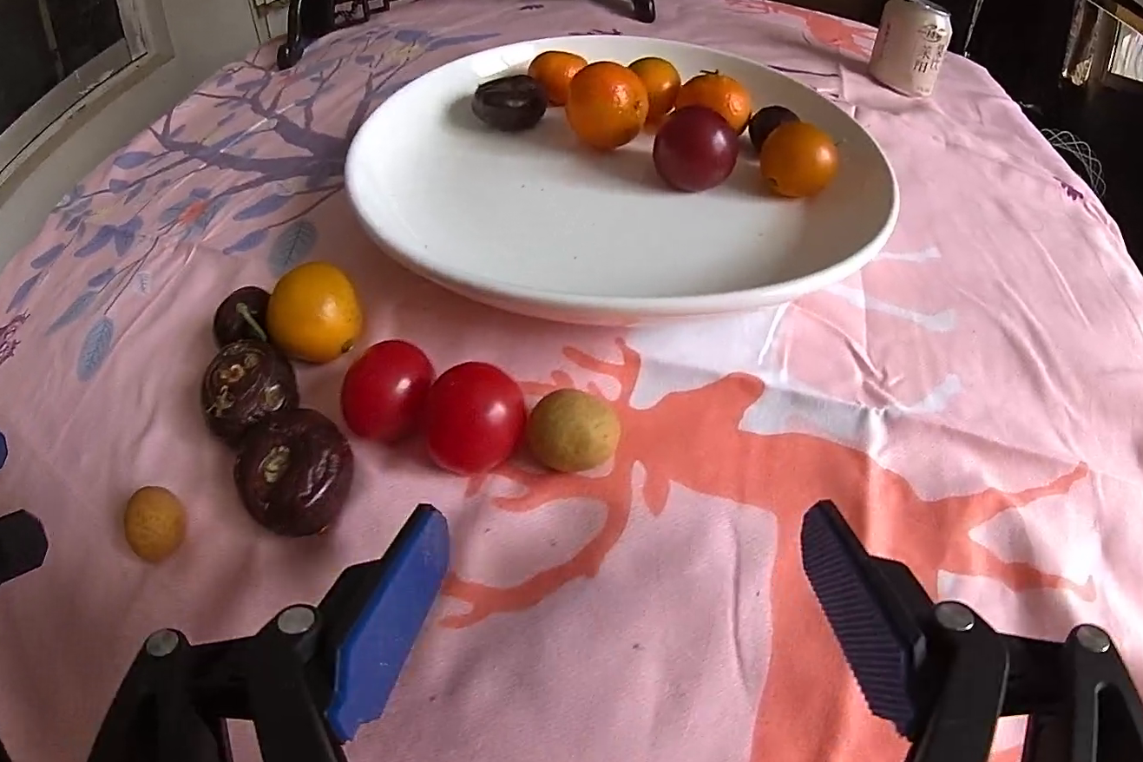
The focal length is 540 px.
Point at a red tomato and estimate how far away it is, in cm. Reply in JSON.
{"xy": [474, 415], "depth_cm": 14.0}
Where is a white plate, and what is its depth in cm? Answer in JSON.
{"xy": [532, 223], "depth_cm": 21.7}
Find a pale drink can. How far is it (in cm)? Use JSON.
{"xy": [913, 35], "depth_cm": 33.8}
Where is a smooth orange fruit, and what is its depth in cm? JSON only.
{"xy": [609, 105], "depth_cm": 23.0}
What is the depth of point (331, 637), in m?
0.07
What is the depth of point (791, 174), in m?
0.22
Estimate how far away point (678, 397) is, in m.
0.17
